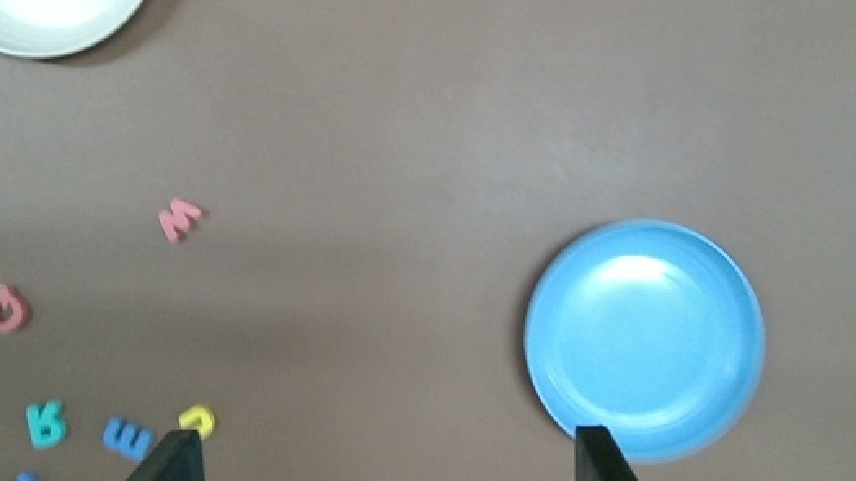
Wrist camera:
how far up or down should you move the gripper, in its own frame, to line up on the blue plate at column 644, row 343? Down 101 millimetres
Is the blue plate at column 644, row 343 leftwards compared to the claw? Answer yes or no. No
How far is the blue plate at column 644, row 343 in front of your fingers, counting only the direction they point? 366 millimetres
